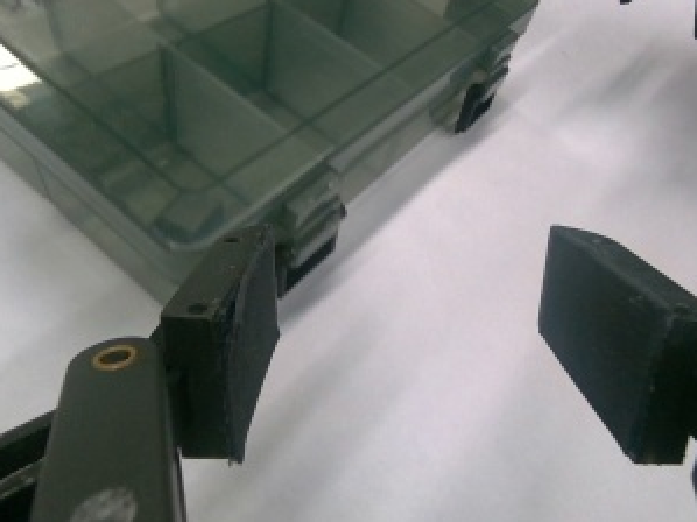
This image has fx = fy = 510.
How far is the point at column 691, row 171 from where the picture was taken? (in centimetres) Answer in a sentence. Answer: The camera is separated from the point at column 691, row 171 by 25.2 cm.
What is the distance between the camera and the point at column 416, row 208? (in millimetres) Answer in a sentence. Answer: The depth of the point at column 416, row 208 is 196 mm.
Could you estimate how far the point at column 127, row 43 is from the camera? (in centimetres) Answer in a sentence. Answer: The z-distance from the camera to the point at column 127, row 43 is 15.8 cm.
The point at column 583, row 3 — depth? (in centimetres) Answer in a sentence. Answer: From the viewpoint of this photo, the point at column 583, row 3 is 32.7 cm away.
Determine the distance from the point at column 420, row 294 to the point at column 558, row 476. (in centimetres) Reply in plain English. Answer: Straight-line distance, the point at column 420, row 294 to the point at column 558, row 476: 6.9 cm.
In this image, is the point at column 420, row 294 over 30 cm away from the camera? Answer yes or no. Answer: no
